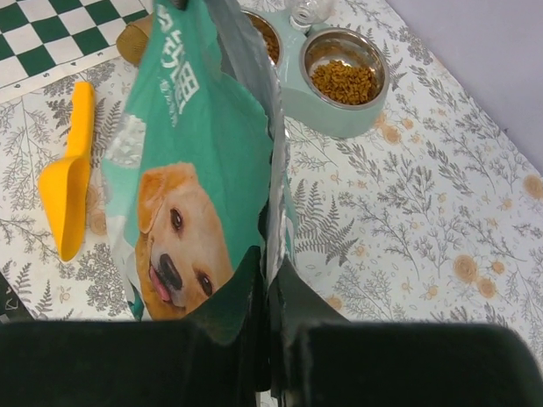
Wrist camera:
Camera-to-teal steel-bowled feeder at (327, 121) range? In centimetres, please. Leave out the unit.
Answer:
53.5
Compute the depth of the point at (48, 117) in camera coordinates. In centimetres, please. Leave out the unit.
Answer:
47.7
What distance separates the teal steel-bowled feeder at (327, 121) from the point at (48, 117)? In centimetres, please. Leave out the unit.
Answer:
36.7
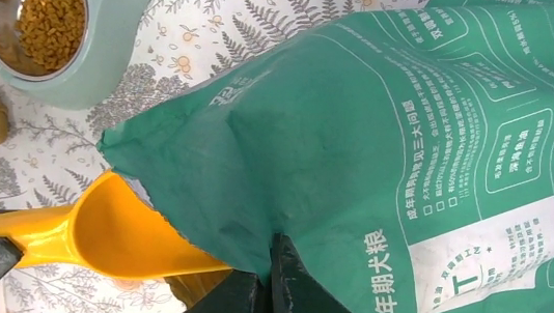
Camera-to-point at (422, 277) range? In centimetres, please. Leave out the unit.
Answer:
16.1
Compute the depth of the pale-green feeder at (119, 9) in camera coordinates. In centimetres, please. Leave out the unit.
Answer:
42.8
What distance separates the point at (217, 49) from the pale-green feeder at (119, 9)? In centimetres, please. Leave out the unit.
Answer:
9.6
